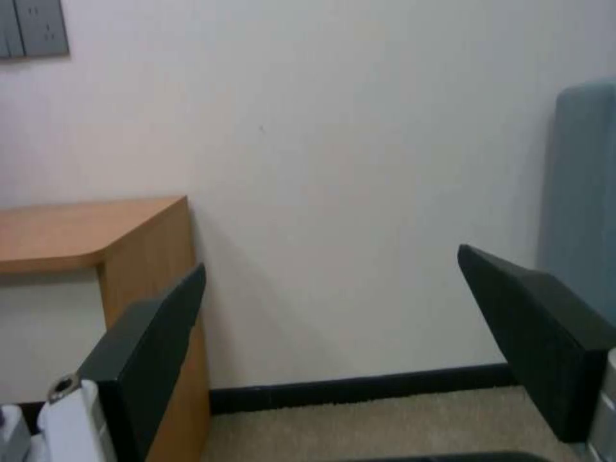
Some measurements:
### What depth does the camera see pixel (529, 143) at in centimetres?
71

### What depth does the camera see pixel (360, 63) at in centimetres?
67

### What depth does the camera see pixel (110, 171) at in centimetres?
70

